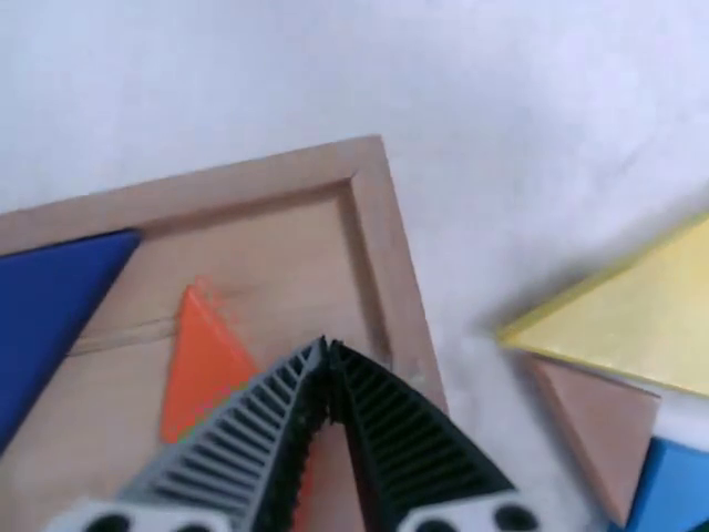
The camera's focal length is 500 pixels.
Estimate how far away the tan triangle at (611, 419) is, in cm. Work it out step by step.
Physical span ≈ 2.5 cm
Edge pixels: (568, 444), (655, 395)
Span in the image = √((655 − 568)² + (444 − 395)²) = 100 px
Distance from the camera = focal length × physical span ÷ span in the image = 500 × 2.5 ÷ 100 = 12.5 cm
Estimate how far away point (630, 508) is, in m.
0.130
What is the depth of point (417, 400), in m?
0.106
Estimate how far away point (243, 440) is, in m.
0.096
